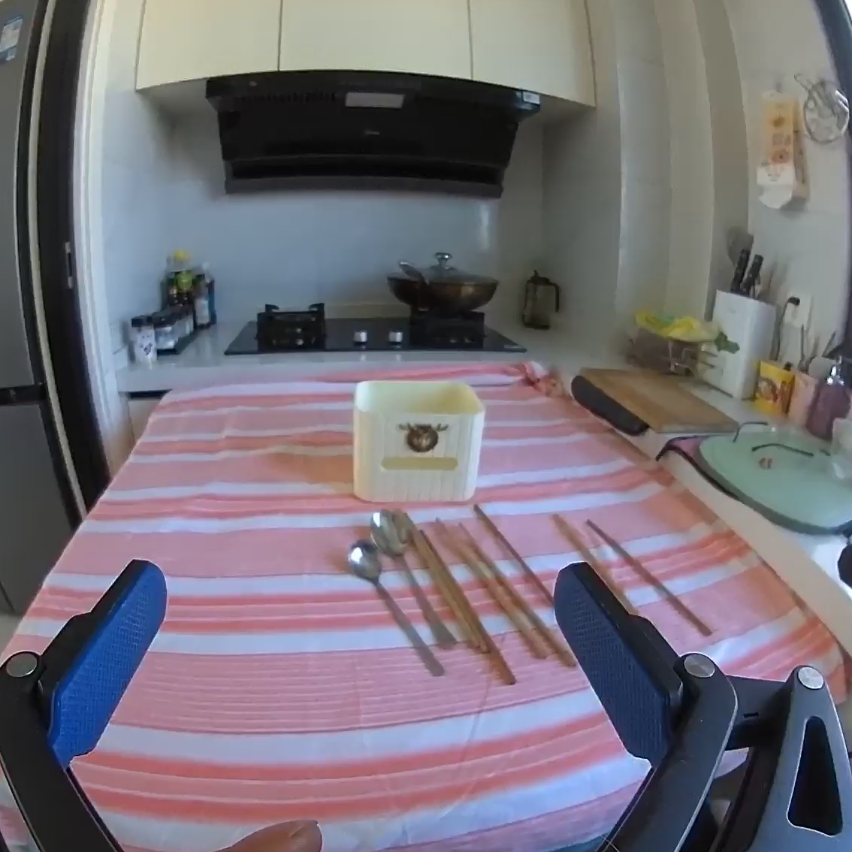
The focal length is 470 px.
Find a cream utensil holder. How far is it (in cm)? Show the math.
Position in the image: (418, 433)
Endpoints: (354, 441), (481, 442)
Size in the image = √((481 - 354)² + (442 - 441)²) = 127 px
Real size ≈ 15.6 cm
Distance from the camera = focal length × real size / size in the image = 470 × 15.6 / 127 = 57.7 cm
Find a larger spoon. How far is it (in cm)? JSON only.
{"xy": [388, 538], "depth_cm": 50.5}
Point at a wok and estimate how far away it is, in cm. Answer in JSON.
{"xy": [442, 290], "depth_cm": 113.1}
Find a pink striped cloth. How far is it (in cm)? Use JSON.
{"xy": [279, 697], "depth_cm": 32.2}
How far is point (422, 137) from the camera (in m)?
1.16
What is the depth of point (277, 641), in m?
0.38
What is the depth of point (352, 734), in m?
0.29
